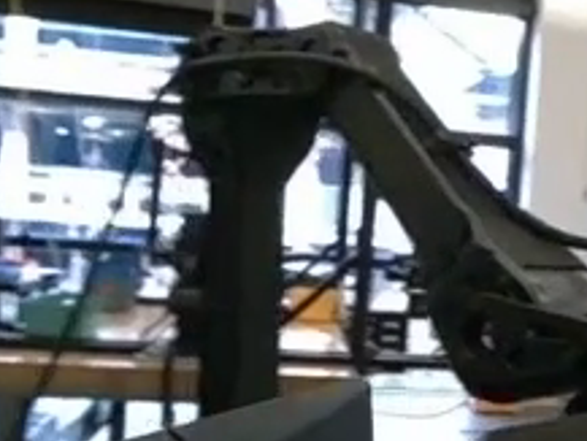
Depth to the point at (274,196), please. 49.8 cm
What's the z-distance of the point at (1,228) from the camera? 380.2 cm
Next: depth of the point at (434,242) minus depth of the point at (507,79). -392.0 cm
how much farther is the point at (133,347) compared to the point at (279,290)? 135.3 cm
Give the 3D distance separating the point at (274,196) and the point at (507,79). 401.2 cm
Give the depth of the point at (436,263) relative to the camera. 37.6 cm
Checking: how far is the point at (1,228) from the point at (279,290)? 348.0 cm
